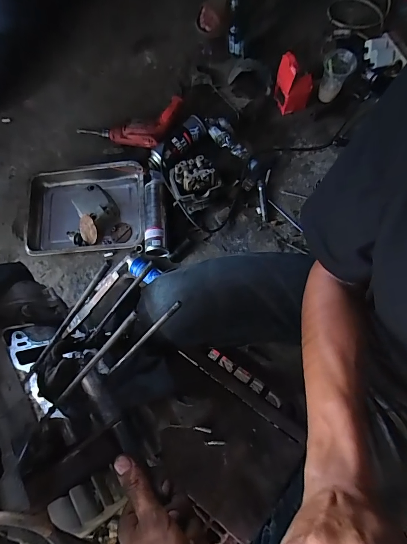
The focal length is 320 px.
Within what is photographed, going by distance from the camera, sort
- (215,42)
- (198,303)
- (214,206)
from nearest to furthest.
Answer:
(198,303) < (214,206) < (215,42)

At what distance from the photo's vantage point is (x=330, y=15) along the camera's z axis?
3.573 feet

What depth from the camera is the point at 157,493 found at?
299mm

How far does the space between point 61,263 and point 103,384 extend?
2.208 feet

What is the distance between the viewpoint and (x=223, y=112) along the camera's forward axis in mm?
1023

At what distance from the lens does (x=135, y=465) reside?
307 millimetres

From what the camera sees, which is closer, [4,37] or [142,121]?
[142,121]

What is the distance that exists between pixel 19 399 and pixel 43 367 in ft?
0.127

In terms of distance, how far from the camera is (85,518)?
0.973 ft

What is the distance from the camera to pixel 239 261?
499mm

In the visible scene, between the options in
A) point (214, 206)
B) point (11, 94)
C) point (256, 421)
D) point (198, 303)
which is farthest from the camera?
point (11, 94)

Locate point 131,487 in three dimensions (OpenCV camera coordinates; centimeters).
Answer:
(-6.7, 20.0, 29.3)

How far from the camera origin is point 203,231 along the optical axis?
2.931 feet

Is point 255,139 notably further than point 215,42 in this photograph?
No

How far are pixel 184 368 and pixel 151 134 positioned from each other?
678mm

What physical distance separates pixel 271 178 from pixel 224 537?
2.710ft

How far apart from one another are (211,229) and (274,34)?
713 millimetres

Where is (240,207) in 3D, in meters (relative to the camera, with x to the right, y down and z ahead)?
(0.102, -0.180, 0.914)

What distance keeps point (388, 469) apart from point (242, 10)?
4.057 feet

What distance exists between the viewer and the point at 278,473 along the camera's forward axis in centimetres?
46.2

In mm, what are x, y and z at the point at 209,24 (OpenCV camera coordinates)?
(19, -783, 1055)

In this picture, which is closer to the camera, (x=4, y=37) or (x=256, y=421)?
(x=256, y=421)

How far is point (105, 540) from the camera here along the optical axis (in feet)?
0.959
